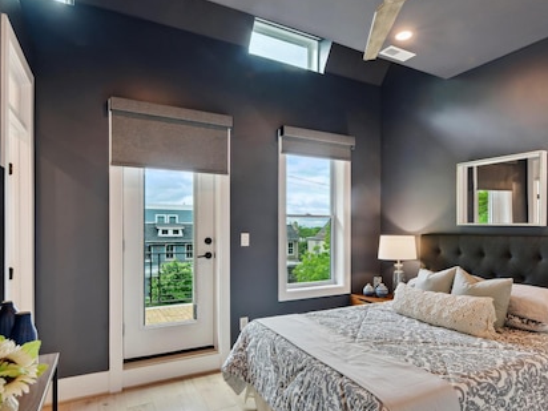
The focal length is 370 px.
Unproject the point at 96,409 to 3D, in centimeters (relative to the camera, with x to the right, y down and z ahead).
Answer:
(-127, 147, 262)

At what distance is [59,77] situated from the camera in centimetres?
292

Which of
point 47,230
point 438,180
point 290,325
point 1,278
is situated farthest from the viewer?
point 438,180

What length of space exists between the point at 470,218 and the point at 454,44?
144 centimetres

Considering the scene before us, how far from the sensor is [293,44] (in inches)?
154

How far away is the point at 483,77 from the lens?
3.16m

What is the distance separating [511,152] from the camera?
2913 mm

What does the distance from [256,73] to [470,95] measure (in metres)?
1.98

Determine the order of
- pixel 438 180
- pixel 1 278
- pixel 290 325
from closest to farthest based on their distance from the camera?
pixel 1 278, pixel 290 325, pixel 438 180

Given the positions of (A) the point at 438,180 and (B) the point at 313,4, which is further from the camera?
(A) the point at 438,180

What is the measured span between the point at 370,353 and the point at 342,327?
47 centimetres

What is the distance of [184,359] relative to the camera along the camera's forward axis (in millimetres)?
3141

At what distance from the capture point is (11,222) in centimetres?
243

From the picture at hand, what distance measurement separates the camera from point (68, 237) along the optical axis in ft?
9.45

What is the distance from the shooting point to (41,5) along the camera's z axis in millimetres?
2869

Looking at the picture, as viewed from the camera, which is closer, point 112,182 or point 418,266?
point 112,182

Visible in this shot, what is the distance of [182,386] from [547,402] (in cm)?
252

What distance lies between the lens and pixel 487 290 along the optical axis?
92.8 inches

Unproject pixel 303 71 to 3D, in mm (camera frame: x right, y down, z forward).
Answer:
(320, -1355, 3832)

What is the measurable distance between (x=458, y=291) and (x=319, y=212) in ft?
5.73

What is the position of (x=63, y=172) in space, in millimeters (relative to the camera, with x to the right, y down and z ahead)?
(-1573, -237, 2894)

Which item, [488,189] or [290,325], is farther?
[488,189]

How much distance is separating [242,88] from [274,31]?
0.74 metres
